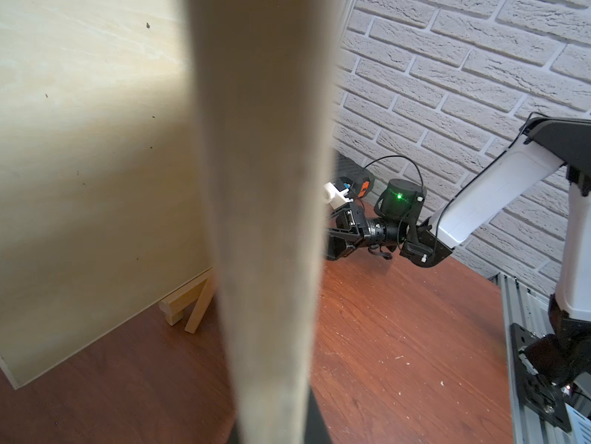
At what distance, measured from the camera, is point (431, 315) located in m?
0.49

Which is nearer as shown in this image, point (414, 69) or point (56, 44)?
point (56, 44)

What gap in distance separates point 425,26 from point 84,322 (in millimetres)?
855

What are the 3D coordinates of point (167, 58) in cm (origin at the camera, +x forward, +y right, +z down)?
(20.6, -11.0, -13.0)

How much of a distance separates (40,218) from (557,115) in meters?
0.86

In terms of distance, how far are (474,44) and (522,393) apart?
66.5 cm

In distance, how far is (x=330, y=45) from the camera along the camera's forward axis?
0.04 metres

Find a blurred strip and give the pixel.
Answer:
(268, 230)

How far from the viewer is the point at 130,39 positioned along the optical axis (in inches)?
7.08

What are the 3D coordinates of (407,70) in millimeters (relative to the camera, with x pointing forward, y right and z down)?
(688, 295, -375)

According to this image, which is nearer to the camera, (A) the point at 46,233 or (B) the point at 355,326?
(A) the point at 46,233

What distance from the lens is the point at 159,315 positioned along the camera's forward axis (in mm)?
317

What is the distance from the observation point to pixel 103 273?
222 mm

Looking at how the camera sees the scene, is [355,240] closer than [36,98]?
No

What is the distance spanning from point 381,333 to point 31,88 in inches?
19.02

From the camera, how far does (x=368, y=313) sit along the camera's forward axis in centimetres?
44.3

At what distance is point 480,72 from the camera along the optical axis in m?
0.61

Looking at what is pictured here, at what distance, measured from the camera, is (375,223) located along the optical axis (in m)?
0.51

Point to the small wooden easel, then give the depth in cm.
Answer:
(200, 306), 31.7 cm
